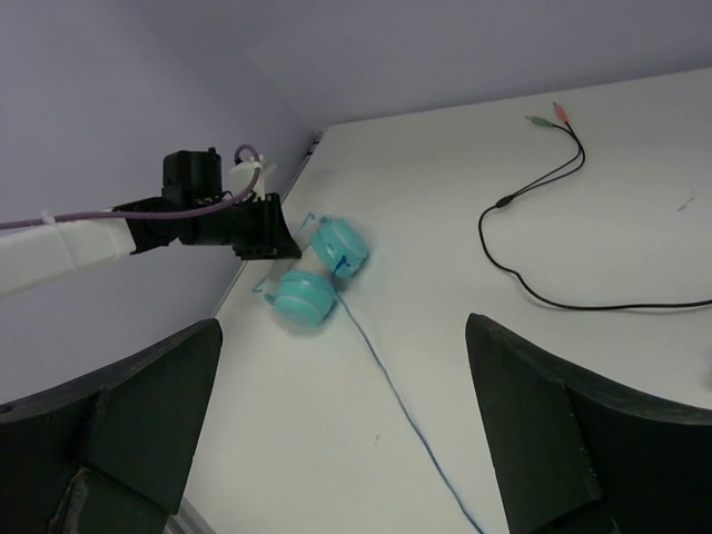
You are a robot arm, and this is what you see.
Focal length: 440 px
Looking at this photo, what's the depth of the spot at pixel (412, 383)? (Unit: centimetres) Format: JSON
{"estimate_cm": 48.6}

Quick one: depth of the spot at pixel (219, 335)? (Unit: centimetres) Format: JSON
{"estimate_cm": 14.9}

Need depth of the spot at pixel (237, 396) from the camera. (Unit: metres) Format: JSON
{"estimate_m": 0.640}

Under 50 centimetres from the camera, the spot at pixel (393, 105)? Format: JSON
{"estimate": false}

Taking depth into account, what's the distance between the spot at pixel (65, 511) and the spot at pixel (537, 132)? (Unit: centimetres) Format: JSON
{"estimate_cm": 61.5}

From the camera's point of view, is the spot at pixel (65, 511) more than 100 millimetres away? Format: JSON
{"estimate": false}

